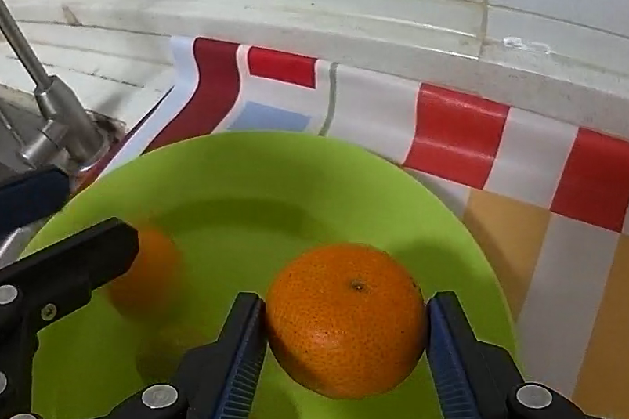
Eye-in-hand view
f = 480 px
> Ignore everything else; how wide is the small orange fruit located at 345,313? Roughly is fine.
4 centimeters.
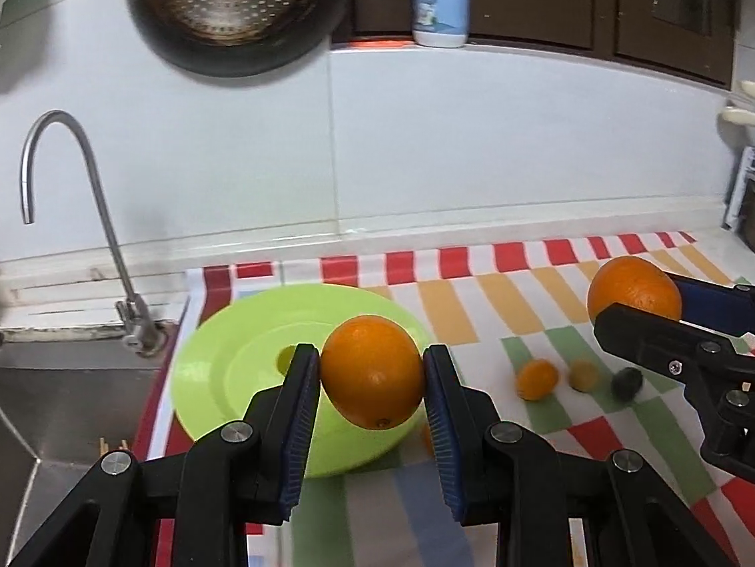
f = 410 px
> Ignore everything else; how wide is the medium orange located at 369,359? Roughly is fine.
3 centimeters.
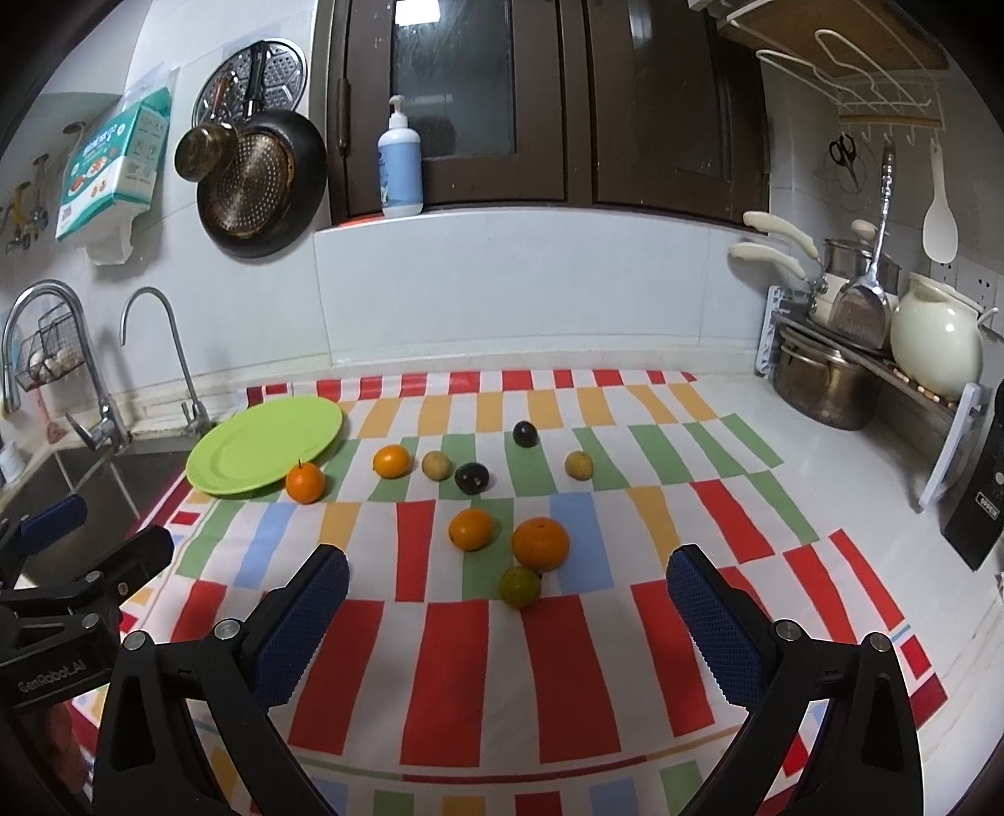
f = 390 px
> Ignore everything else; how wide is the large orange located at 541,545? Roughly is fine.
4 centimeters.
